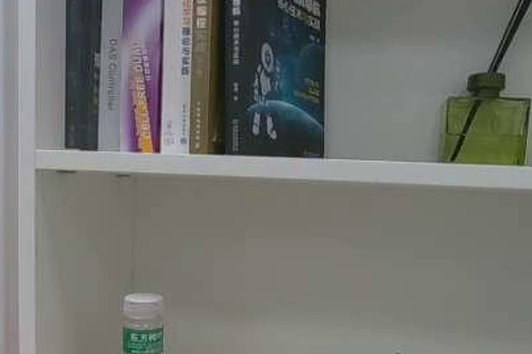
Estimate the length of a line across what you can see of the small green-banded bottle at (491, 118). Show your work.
Physical span ≈ 8.8 cm
Endpoints: (447, 115), (528, 122)
Span in the image = √((528 − 447)² + (122 − 115)²) = 81 px
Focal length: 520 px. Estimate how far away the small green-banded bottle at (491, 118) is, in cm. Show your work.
Distance from the camera = focal length × physical span ÷ span in the image = 520 × 8.8 ÷ 81 = 56.5 cm
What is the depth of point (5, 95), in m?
0.751
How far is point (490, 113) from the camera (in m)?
0.591
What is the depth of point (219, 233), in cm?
70.5
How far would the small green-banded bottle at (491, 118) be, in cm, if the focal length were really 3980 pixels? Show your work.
Distance from the camera = focal length × physical span ÷ span in the image = 3980 × 8.8 ÷ 81 = 432.4 cm
